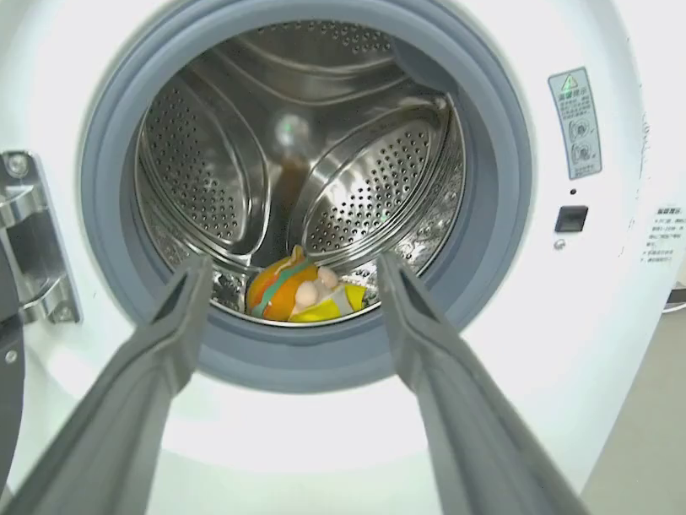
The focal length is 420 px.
Distance of point (294, 397) relative to point (26, 0) in centimeters? Just the number. 36.5
Distance of point (83, 337) relative to point (647, 161) in centimeters? Just the number. 46.1
Distance of point (483, 241) relative to point (19, 162) in centimeters? Just the number. 35.3
